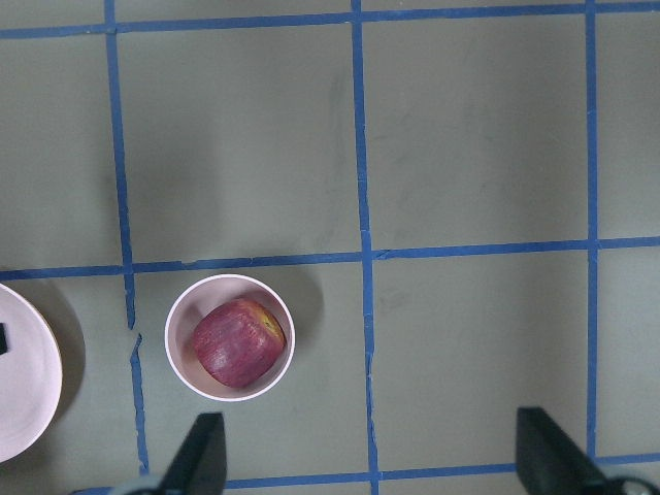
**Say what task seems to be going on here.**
It looks like a pick-and-place task involving a fruit-like object and dishes on a taped grid, though the exact goal isn't clear from one photo.

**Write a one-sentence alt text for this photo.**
A red, apple-like object sits in a small pink bowl on a grey surface marked with a grid of blue tape, with part of a pale round dish at the left edge.

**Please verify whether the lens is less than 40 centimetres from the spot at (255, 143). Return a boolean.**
False

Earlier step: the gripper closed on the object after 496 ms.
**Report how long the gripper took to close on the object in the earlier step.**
The gripper took 496 ms to close on the object.

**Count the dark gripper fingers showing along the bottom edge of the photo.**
Two dark gripper fingers are showing along the bottom edge.

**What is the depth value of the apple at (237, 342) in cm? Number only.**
45.4

